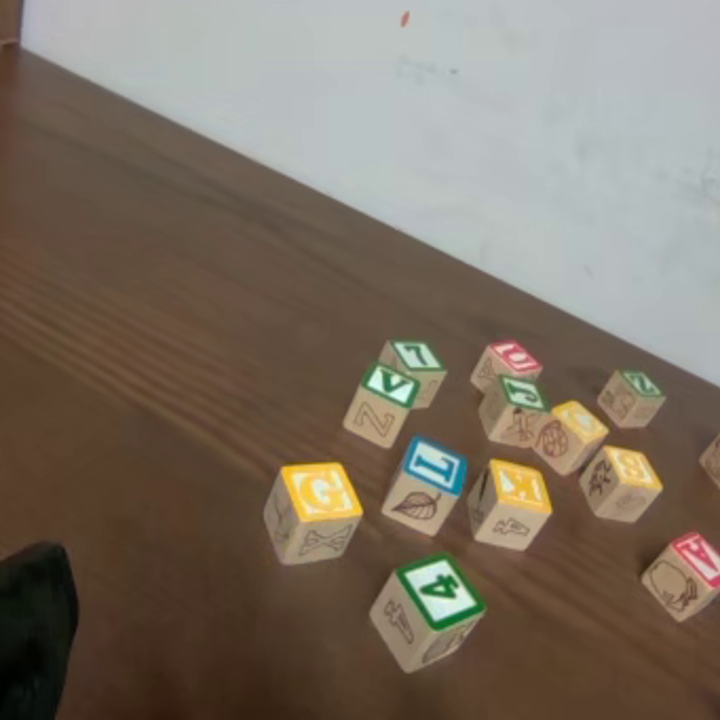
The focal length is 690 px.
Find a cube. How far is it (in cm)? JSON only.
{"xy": [429, 604], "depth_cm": 26.6}
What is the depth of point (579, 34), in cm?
52.9
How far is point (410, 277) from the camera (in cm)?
56.0
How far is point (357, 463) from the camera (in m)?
0.359
